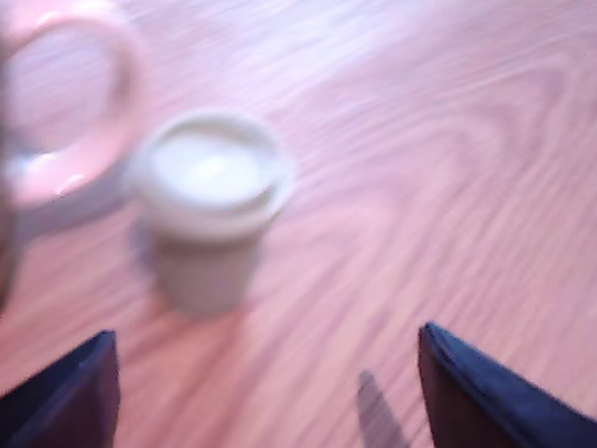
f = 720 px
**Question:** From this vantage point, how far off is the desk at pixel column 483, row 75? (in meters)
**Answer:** 0.286 metres

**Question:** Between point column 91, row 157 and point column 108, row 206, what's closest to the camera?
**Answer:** Point column 91, row 157

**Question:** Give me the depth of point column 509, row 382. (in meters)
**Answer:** 0.110 metres

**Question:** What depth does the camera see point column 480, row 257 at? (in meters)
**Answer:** 0.209 metres

